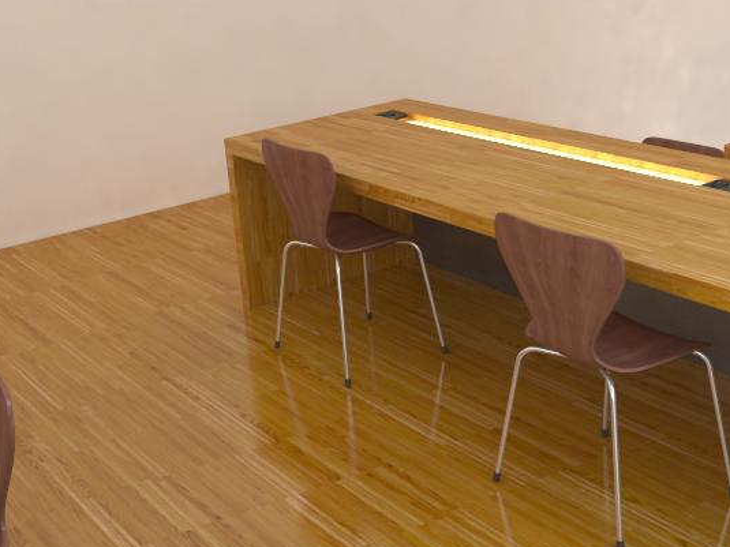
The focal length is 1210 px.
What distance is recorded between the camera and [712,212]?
114 inches

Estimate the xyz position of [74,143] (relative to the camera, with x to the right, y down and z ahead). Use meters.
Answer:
(-1.28, -0.57, 5.26)

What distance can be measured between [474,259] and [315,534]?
1723mm

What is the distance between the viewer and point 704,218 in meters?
2.86

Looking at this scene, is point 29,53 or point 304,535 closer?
point 304,535

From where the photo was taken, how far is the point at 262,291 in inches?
167

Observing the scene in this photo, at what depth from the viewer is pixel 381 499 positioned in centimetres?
293

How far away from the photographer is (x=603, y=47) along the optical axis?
6922 mm

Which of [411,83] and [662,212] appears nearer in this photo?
[662,212]

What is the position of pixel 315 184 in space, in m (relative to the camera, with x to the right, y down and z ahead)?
(-0.14, -0.25, 3.44)

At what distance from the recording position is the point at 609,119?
708 cm

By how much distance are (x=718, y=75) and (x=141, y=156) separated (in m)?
3.81

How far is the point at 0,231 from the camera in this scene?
5.16 m

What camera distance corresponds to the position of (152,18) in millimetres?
5336

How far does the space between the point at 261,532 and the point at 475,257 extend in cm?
174

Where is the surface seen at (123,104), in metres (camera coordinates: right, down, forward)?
(-1.08, -0.75, 5.35)

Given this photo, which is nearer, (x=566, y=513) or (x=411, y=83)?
(x=566, y=513)

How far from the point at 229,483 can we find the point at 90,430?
0.57 meters

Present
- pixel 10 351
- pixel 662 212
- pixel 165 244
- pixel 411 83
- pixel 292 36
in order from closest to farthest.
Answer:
pixel 662 212
pixel 10 351
pixel 165 244
pixel 292 36
pixel 411 83

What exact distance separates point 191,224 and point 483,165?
7.00 ft

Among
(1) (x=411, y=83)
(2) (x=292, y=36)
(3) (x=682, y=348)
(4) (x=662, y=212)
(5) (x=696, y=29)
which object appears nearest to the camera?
(3) (x=682, y=348)

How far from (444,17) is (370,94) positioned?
0.57 meters

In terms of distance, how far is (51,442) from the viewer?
3339mm
